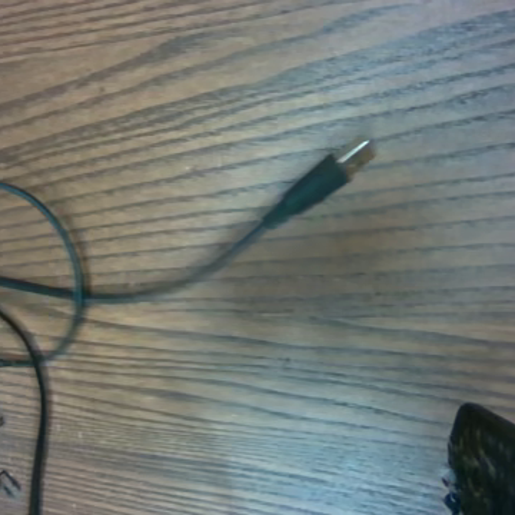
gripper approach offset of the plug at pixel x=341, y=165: 11.0 centimetres
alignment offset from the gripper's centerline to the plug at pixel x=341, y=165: 4.4 centimetres to the right, 2.7 centimetres up
